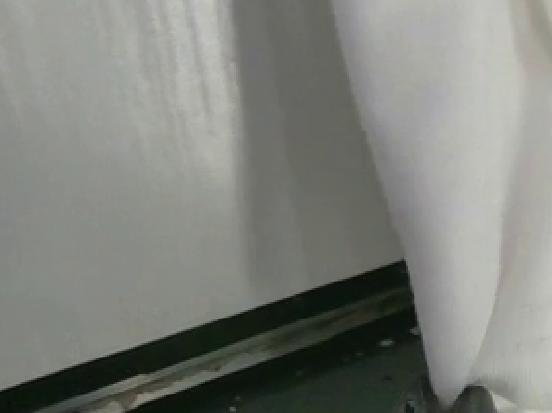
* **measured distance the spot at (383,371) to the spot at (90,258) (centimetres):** 6.8
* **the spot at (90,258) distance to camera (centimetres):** 14.7
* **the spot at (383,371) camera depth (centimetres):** 18.0
